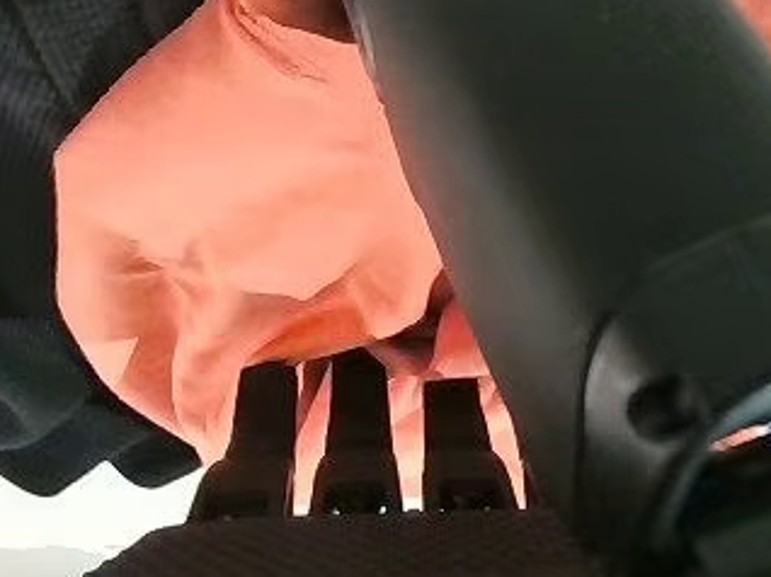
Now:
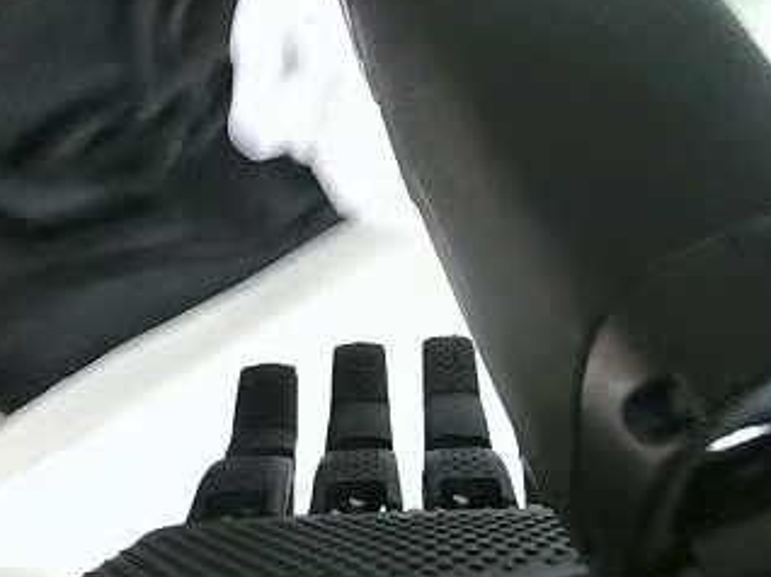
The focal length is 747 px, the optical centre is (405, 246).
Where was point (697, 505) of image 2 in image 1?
on the gripper
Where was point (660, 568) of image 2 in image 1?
on the gripper
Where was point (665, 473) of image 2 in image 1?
on the gripper
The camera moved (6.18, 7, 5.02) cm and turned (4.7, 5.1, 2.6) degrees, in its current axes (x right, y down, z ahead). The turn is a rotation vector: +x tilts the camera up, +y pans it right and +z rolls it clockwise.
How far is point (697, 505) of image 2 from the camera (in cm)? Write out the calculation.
In image 1: it moves with the camera, so can't triangulate
Depth by eye ≈ 5.2 cm
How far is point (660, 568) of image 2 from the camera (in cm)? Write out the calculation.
In image 1: it moves with the camera, so can't triangulate
Depth by eye ≈ 5.4 cm
